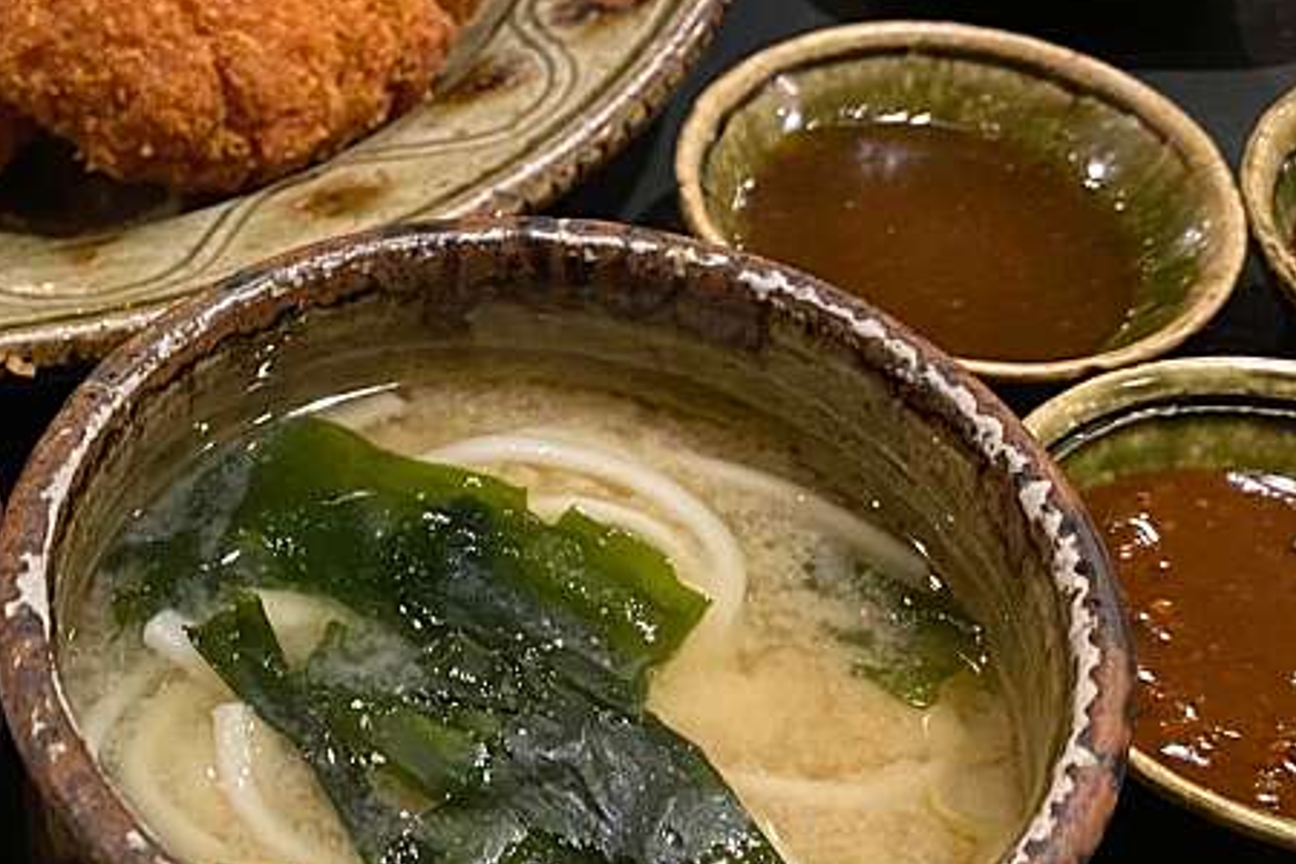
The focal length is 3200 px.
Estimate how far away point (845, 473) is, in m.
0.361
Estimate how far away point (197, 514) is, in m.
0.363
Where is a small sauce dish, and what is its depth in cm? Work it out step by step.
Position in the image: (972, 194)
Opposite edges: (689, 113), (1236, 263)
Size in pixels = √((1236 - 689)² + (263 - 113)²) = 567 px
Real size ≈ 8.3 cm
Distance = focal length × real size / size in pixels = 3200 × 8.3 / 567 = 46.8 cm
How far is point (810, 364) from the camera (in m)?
0.356
